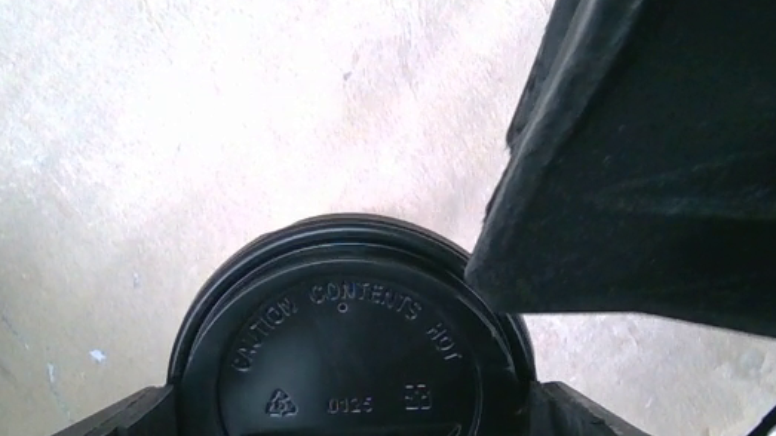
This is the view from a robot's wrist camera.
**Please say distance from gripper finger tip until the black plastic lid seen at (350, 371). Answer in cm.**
1.0

